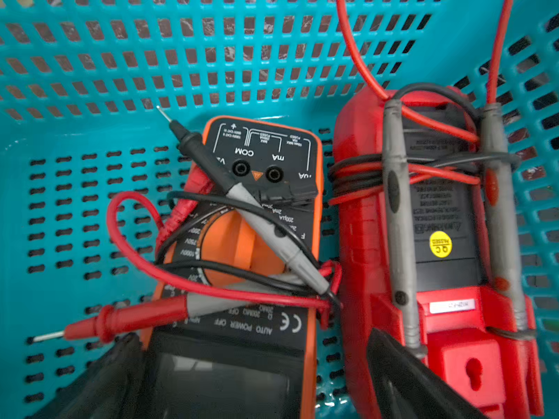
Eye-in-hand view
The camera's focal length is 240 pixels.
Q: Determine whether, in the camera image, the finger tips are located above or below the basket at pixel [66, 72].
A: Below.
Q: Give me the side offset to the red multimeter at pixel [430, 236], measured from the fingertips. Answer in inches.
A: right 3.4
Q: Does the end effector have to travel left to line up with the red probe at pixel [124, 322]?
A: Yes.
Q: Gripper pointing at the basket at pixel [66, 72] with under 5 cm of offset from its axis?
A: No.
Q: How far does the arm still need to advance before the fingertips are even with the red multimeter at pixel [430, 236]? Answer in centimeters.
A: 3.7
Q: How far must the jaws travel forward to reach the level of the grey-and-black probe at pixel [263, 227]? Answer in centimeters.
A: 2.5
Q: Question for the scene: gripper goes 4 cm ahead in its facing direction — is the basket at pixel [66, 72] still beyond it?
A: Yes.
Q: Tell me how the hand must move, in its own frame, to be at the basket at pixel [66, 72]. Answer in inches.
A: left 3.9, up 3.6 and forward 3.0
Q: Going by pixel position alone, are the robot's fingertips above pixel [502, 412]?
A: Yes.
